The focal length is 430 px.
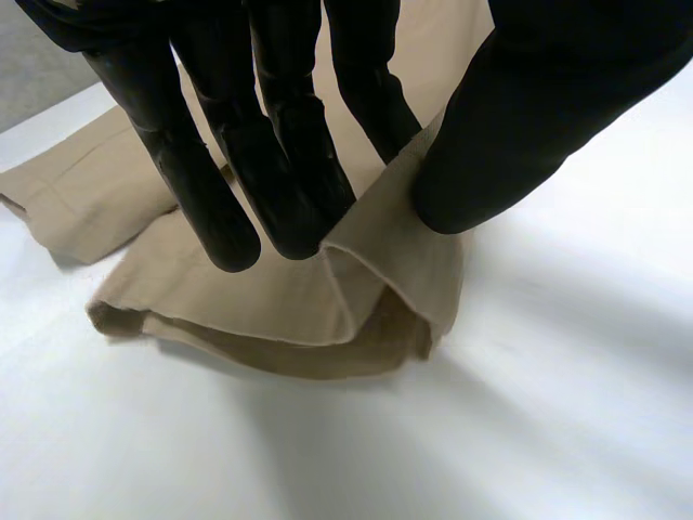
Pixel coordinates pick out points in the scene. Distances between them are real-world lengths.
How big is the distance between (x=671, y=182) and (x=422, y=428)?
11.28 inches

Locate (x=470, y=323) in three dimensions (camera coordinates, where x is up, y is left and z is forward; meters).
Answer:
(-0.042, -0.086, 0.298)

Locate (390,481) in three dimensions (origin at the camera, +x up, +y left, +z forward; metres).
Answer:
(-0.133, -0.026, 0.257)

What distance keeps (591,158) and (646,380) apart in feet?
0.66

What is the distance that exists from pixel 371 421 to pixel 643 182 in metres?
0.29

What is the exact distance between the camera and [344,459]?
0.27 m

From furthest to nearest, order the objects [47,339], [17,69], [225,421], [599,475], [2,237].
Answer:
[17,69], [2,237], [47,339], [225,421], [599,475]

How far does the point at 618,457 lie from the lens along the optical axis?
242 millimetres

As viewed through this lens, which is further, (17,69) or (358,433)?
(17,69)

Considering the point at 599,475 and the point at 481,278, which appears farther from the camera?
the point at 481,278

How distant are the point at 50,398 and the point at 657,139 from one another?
0.55 metres

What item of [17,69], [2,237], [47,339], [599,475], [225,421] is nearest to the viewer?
[599,475]

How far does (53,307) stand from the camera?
1.248 ft

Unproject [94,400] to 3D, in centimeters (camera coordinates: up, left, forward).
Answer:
(-10.4, 19.2, 32.0)

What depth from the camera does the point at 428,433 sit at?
0.877 feet

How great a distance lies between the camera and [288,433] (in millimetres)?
281

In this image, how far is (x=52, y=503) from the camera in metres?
0.28

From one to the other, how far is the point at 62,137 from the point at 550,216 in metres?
0.61

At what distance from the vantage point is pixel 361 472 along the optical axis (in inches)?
10.36

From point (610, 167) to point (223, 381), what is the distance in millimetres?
364

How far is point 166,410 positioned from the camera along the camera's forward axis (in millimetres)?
306

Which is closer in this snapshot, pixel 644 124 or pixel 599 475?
pixel 599 475

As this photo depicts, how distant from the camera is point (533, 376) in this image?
0.891 ft
